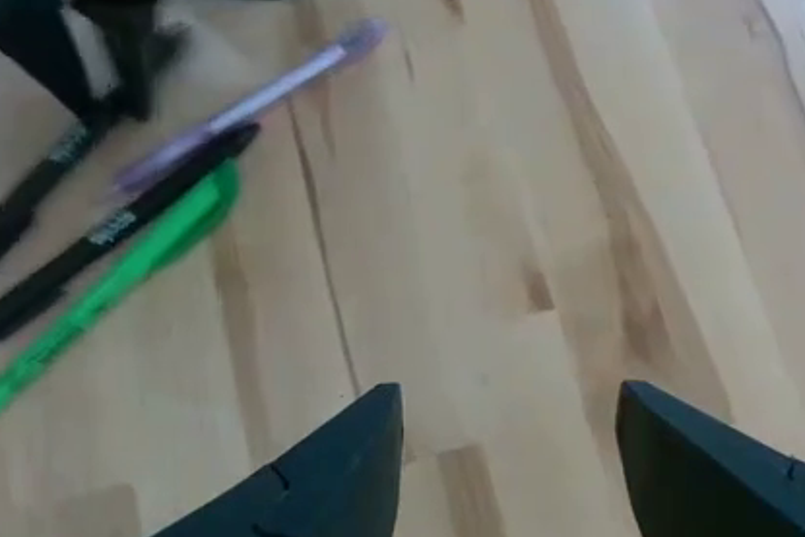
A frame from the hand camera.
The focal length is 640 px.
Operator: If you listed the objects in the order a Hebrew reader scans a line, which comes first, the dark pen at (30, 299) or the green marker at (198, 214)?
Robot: The green marker
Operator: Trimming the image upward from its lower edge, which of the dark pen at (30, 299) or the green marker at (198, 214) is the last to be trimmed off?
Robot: The green marker
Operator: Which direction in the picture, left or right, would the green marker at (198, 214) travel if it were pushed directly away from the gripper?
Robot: Left
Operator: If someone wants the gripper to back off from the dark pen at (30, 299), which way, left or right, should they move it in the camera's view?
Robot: Right
